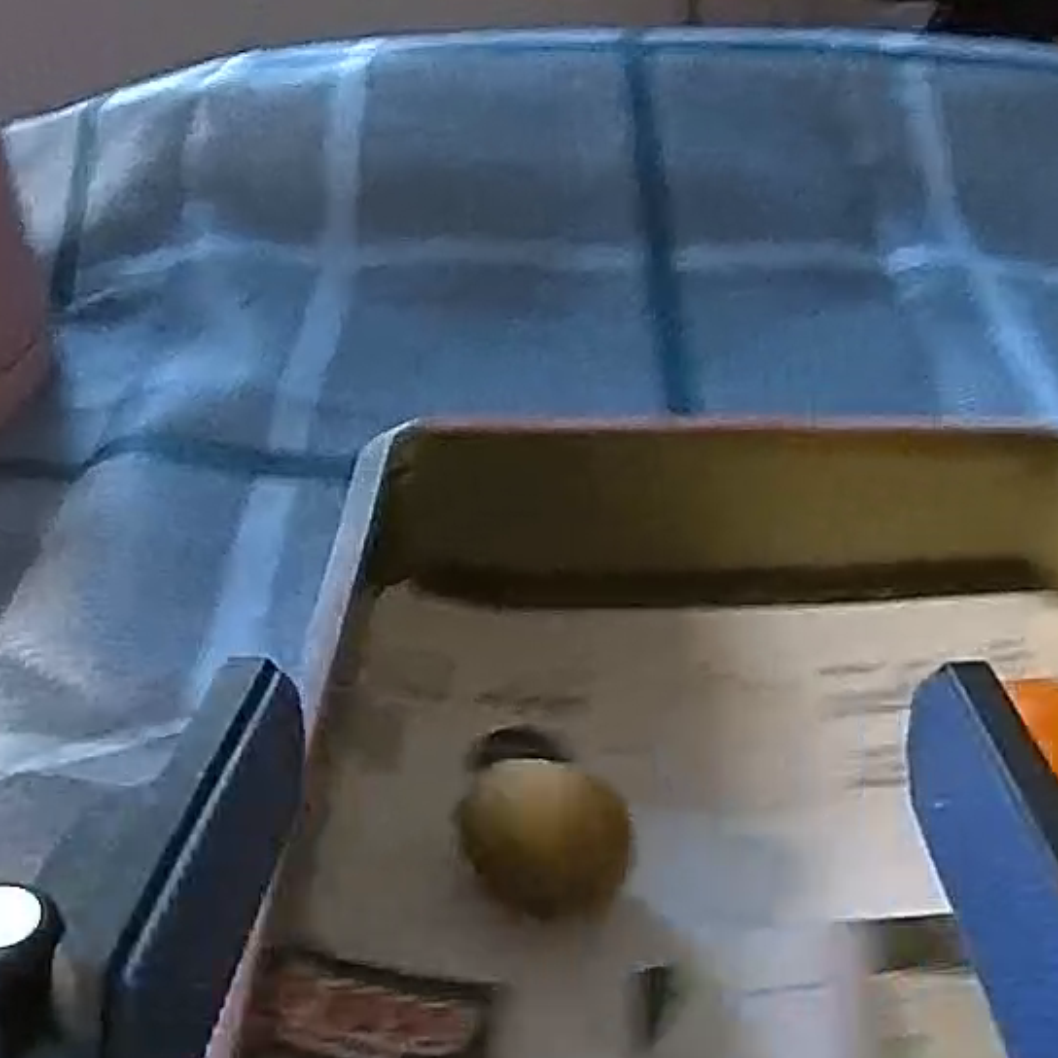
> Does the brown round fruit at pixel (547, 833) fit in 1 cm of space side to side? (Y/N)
N
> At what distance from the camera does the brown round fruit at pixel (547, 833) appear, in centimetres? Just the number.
17.6
